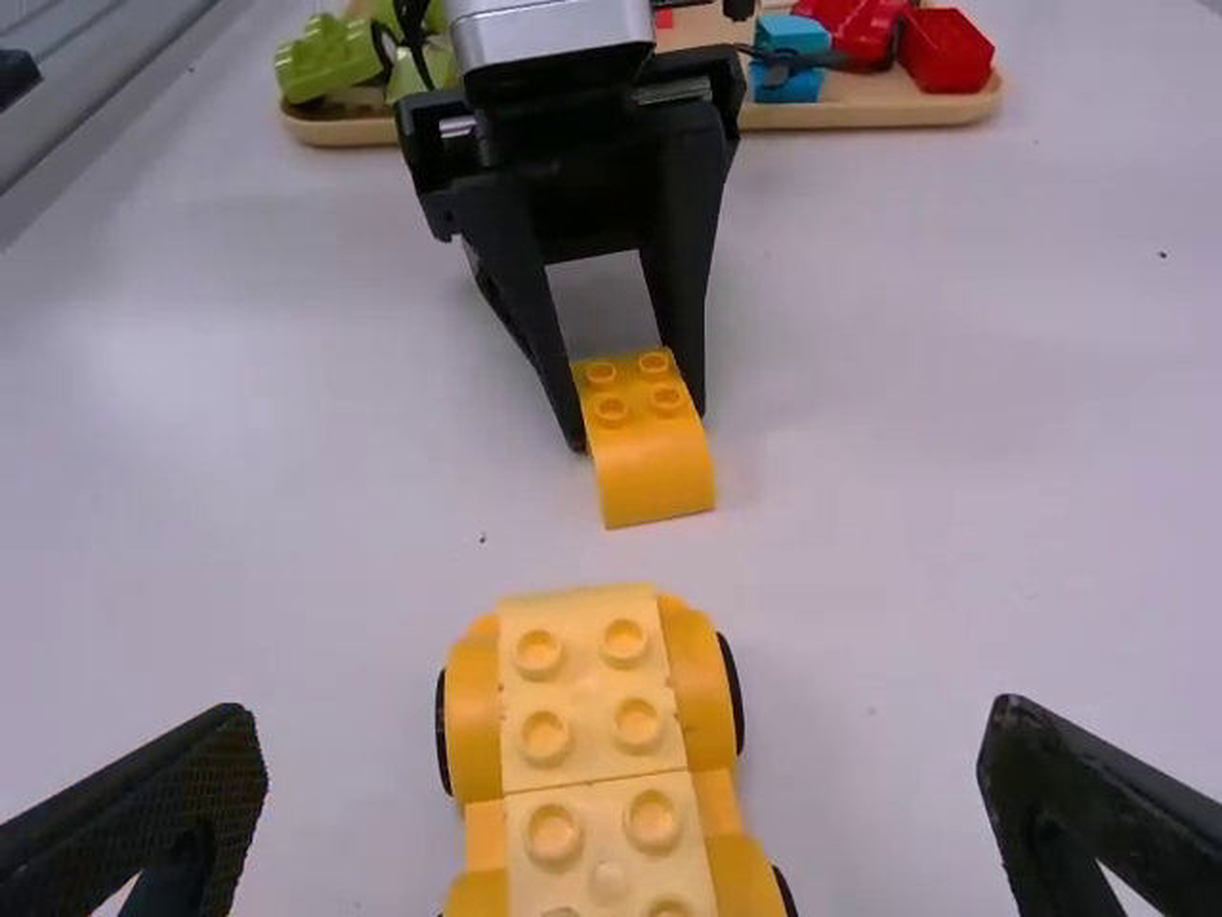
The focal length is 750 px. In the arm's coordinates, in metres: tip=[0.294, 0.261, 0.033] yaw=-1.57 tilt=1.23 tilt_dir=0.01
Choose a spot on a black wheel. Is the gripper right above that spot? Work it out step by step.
Black wheel: at (739, 721)
Spot straight below the gripper: (622, 835)
Offset right in the picture ≈ 0.024 m
Offset up in the picture ≈ 0.029 m
Picture right, in the arm's axes = (cos(yaw), sin(yaw)) = (cos(-1.57), sin(-1.57)) = (0.001, -1.000)
Picture up, in the arm's axes = (-sin(yaw), cos(yaw)) = (1.000, 0.001)
Move = offset right * picture right + offset up * picture up = 0.024 * (0.001, -1.000) + 0.029 * (1.000, 0.001) = (0.029, -0.024) m
Goal = tip + move = (0.294, 0.261) + (0.029, -0.024) = (0.323, 0.237) m
Distance to move = sqrt(0.029^2 + (-0.024)^2) = 0.038 m
Lined up (within 0.02 m)? 0.038 >= 0.02, so no
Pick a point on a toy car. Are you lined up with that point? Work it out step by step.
Toy car: at (592, 730)
Spot straight below the gripper: (622, 835)
Offset right in the picture ≈ -0.005 m
Offset up in the picture ≈ 0.017 m
Picture right, in the arm's axes = (cos(yaw), sin(yaw)) = (cos(-1.57), sin(-1.57)) = (0.001, -1.000)
Picture up, in the arm's axes = (-sin(yaw), cos(yaw)) = (1.000, 0.001)
Move = offset right * picture right + offset up * picture up = -0.005 * (0.001, -1.000) + 0.017 * (1.000, 0.001) = (0.017, 0.005) m
Goal = tip + move = (0.294, 0.261) + (0.017, 0.005) = (0.311, 0.266) m
Distance to move = sqrt(0.017^2 + 0.005^2) = 0.018 m
Lined up (within 0.02 m)? 0.018 < 0.02, so yes
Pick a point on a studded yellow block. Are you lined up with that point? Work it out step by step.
Studded yellow block: at (646, 440)
Spot straight below the gripper: (622, 835)
Offset right in the picture ≈ 0.007 m
Offset up in the picture ≈ 0.108 m
Picture right, in the arm's axes = (cos(yaw), sin(yaw)) = (cos(-1.57), sin(-1.57)) = (0.001, -1.000)
Picture up, in the arm's axes = (-sin(yaw), cos(yaw)) = (1.000, 0.001)
Move = offset right * picture right + offset up * picture up = 0.007 * (0.001, -1.000) + 0.108 * (1.000, 0.001) = (0.108, -0.007) m
Goal = tip + move = (0.294, 0.261) + (0.108, -0.007) = (0.402, 0.254) m
Distance to move = sqrt(0.108^2 + (-0.007)^2) = 0.108 m
Lined up (within 0.02 m)? 0.108 >= 0.02, so no
